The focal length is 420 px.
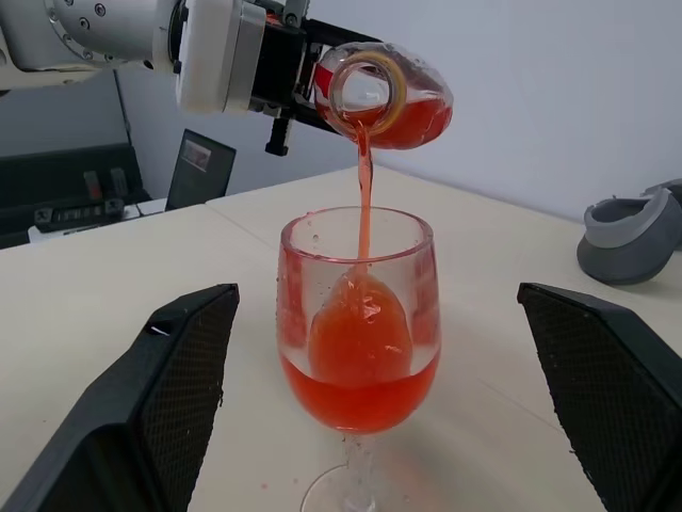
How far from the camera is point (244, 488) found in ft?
0.84

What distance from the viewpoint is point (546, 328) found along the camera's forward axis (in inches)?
3.60

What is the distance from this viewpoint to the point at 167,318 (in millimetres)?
75

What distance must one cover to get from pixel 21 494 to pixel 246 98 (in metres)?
0.19

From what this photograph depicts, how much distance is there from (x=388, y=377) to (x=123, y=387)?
110 millimetres

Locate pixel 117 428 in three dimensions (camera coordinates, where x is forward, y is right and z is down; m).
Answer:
(0.056, -0.030, 0.023)

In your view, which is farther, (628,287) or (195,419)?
(628,287)

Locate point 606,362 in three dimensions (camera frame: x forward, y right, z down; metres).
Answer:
(0.072, 0.047, 0.018)

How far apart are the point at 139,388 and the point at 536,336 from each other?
8.5cm

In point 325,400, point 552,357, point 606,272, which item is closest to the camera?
point 552,357

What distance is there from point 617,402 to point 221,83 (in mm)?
192

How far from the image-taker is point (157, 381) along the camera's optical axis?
2.46 inches

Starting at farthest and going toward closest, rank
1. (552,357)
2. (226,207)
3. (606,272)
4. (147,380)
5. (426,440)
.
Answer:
(226,207) → (606,272) → (426,440) → (552,357) → (147,380)

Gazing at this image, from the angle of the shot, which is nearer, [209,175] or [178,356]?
[178,356]

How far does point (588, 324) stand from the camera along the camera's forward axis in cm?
7.5

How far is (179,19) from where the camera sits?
0.21 metres

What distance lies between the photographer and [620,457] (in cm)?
7.0

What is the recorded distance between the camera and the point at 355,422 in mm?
162

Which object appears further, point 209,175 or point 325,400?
point 209,175

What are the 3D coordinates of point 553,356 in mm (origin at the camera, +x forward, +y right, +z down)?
(90, 47, 22)

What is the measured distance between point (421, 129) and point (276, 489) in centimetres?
22.5

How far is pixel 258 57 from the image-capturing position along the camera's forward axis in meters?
0.20

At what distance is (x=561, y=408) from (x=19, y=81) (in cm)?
30.3
